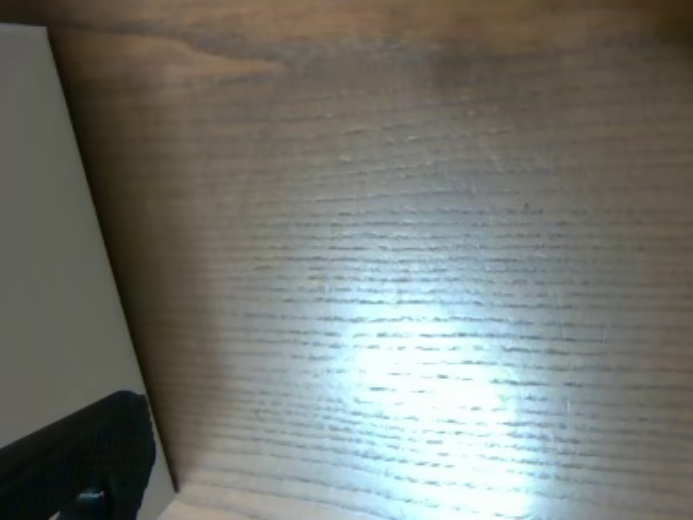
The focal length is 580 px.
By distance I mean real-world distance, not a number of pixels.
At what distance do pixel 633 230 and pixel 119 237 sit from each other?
0.177 m

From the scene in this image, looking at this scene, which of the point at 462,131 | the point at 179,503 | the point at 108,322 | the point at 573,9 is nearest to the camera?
the point at 573,9

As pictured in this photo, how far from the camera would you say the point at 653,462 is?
17.9cm

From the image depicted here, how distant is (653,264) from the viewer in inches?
6.29

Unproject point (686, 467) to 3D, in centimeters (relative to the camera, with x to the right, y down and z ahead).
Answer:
(11.0, 6.8, 17.5)

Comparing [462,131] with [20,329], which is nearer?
[462,131]

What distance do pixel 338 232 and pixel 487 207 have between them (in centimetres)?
5.0

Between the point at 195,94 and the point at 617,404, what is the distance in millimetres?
170

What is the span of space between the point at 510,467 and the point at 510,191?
9.8 cm

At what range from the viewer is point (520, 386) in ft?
0.611

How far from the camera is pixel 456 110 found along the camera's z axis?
165 millimetres

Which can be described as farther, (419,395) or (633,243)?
(419,395)

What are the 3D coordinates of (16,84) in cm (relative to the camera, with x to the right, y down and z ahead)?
(-10.3, -5.6, 19.2)

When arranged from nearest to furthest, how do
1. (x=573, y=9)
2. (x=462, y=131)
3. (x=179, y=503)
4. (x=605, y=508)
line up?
(x=573, y=9), (x=462, y=131), (x=605, y=508), (x=179, y=503)

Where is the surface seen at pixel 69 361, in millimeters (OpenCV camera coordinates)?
(-92, 34, 208)

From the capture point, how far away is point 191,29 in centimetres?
18.6

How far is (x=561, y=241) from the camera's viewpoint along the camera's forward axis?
16.7cm

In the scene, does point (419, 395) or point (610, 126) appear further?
point (419, 395)

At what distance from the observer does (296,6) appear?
0.172m

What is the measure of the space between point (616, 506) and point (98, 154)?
217 mm

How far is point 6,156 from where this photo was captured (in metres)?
0.188

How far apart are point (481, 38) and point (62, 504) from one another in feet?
0.470

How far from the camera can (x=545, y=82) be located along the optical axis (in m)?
0.155
